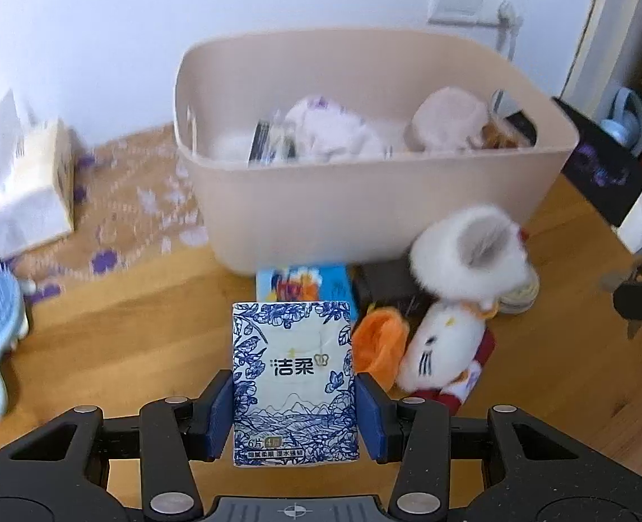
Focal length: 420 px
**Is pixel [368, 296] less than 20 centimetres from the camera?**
No.

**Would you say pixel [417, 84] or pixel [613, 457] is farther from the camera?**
Pixel [417, 84].

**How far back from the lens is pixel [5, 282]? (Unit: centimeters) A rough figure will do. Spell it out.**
Twenty-seven centimetres.

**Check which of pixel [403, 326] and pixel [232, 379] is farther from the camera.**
Pixel [403, 326].

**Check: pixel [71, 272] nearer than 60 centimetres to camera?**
Yes.

